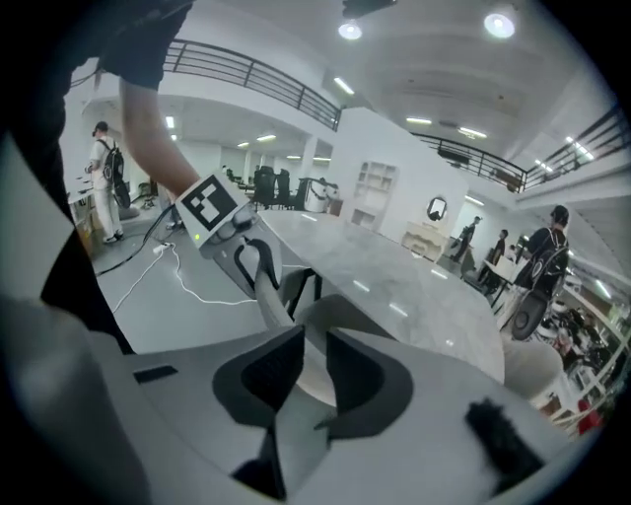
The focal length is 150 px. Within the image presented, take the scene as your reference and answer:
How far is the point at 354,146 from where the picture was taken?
12.917 ft

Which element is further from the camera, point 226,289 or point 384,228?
point 384,228

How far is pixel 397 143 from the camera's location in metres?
3.083

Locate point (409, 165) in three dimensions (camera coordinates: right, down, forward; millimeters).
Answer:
(2343, -2235, 3079)

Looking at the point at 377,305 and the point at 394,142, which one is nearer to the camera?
the point at 377,305

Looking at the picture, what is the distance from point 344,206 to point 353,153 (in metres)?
1.775

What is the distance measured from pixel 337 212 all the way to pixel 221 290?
3.903 meters

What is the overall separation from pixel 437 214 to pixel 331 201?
295.7 centimetres

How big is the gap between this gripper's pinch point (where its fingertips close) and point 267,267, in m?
0.186

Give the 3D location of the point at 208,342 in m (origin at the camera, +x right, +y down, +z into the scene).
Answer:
(-0.753, 0.621, 0.788)

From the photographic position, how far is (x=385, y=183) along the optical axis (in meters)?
3.618

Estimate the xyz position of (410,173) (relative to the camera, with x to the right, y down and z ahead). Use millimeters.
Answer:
(2365, -2032, 3125)

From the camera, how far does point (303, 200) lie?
414.2 centimetres

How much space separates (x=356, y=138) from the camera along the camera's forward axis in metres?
3.826

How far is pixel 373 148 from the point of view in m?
3.561

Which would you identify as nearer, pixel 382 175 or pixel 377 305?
pixel 377 305

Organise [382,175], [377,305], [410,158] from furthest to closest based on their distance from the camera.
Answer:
[382,175]
[410,158]
[377,305]

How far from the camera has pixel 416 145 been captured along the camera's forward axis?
2.804 meters

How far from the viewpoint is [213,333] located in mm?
858

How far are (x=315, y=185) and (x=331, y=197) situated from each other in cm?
82.4

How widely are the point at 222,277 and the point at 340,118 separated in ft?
19.155

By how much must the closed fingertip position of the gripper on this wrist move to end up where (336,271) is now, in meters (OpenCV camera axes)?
(0.068, 0.007, 0.357)

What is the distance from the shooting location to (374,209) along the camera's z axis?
150.08 inches

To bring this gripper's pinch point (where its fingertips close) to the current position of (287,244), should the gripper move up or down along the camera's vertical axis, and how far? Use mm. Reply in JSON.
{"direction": "up", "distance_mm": 87}

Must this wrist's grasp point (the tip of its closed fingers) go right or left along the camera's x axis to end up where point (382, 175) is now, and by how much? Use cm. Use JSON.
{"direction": "right", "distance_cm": 177.7}

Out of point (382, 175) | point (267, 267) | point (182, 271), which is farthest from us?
point (382, 175)

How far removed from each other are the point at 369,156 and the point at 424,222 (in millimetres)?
2410
